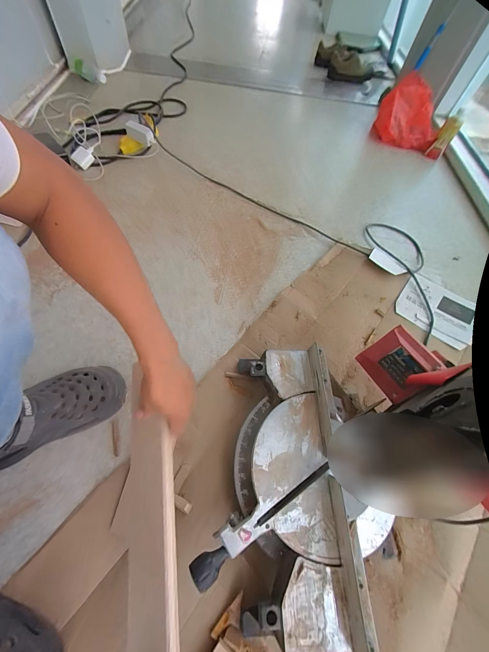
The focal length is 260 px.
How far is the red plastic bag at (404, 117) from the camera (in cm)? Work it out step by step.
Edges: (412, 71), (411, 150)
Physical span ≈ 32.1 cm
Span in pixels = √((412 - 411)² + (150 - 71)²) = 79 px
Depth = focal length × physical span / span in pixels = 260 × 32.1 / 79 = 105.6 cm
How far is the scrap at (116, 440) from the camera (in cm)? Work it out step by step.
Edges: (114, 419), (116, 457)
Physical span ≈ 7.6 cm
Span in pixels = √((116 - 114)² + (457 - 419)²) = 38 px
Depth = focal length × physical span / span in pixels = 260 × 7.6 / 38 = 52.0 cm
